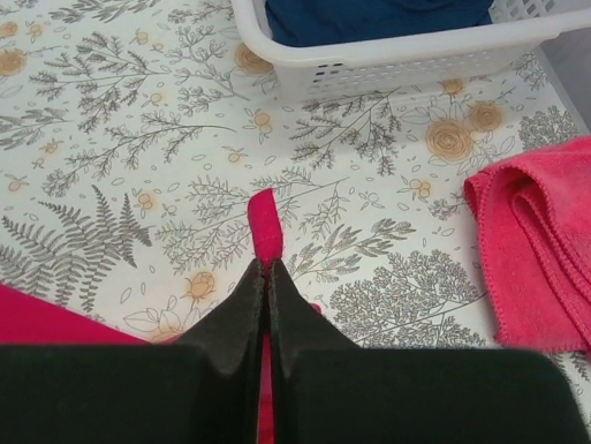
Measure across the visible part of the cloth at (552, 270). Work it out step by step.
Actual size ≈ 14.5 cm
Edge pixels: (552, 147), (552, 351)
Apparent size = 351 - 147 = 204 px
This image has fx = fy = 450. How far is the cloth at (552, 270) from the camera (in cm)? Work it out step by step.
Distance from the camera = focal length × actual size / apparent size = 450 × 14.5 / 204 = 32.0 cm
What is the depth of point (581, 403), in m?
0.305
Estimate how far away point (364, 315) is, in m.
0.325
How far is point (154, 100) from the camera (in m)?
0.388
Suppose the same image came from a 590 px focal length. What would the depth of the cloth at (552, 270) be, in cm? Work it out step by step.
Distance from the camera = focal length × actual size / apparent size = 590 × 14.5 / 204 = 41.9 cm
